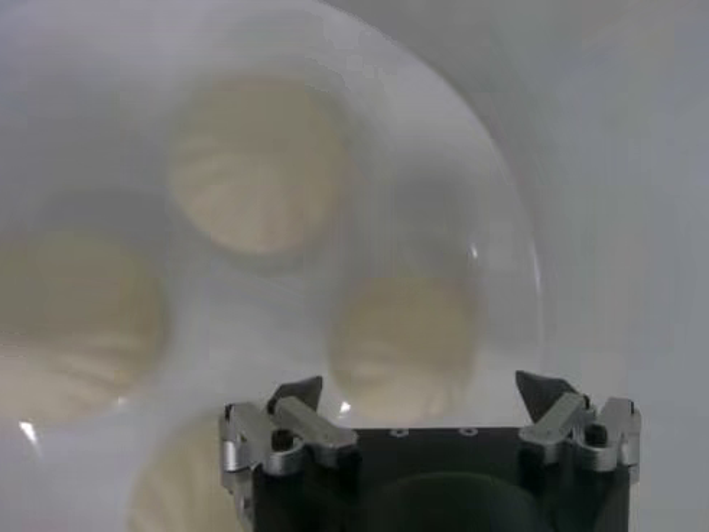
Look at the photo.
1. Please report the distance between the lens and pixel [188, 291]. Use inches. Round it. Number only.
9
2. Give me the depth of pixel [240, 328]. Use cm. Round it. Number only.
24
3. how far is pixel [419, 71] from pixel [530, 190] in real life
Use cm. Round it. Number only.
9
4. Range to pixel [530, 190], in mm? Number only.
270
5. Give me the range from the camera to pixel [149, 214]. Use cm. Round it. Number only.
23
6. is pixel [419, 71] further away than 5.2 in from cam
Yes
